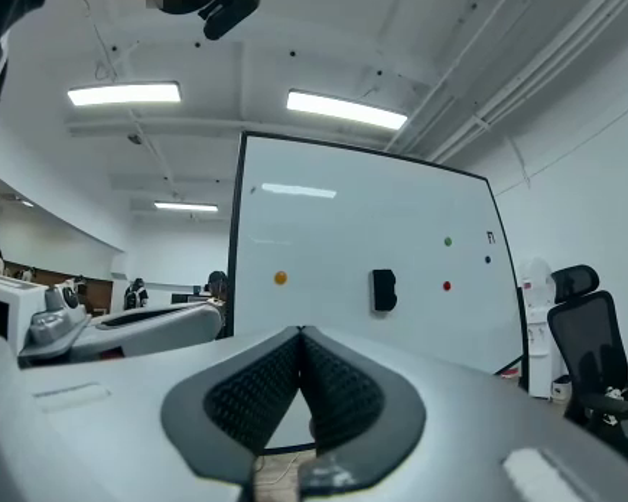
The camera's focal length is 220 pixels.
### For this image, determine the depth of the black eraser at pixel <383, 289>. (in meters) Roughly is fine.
roughly 0.6 m

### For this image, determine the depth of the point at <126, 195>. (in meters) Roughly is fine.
roughly 4.3 m

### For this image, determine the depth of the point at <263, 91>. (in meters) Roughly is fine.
roughly 2.5 m

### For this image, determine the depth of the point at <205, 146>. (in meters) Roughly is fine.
roughly 3.3 m

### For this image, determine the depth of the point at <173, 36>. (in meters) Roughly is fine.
roughly 1.4 m

